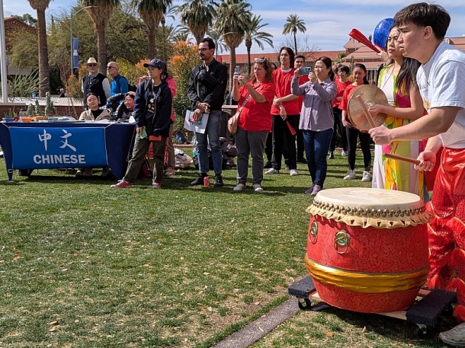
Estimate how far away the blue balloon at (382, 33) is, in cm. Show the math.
Opposite edges: (391, 17), (379, 48)
Physical span ≈ 30.1 cm
Span in the image = √((391 − 379)² + (48 − 17)²) = 33 px
Focal length ≈ 580 px
Distance from the camera = focal length × physical span ÷ span in the image = 580 × 30.1 ÷ 33 = 529.0 cm
